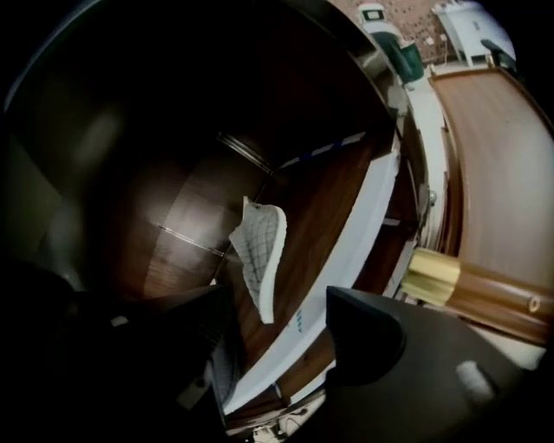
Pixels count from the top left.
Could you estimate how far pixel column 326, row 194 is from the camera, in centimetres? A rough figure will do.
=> 17 centimetres from the camera.
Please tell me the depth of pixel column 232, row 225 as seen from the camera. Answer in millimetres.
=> Looks like 425 millimetres.
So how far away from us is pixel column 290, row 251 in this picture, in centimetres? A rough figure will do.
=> Approximately 17 centimetres.
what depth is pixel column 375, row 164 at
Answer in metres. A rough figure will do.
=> That's 0.12 metres.
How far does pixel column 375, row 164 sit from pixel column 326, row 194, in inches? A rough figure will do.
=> Straight line: 3 inches.
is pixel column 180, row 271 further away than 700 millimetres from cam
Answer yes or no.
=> no
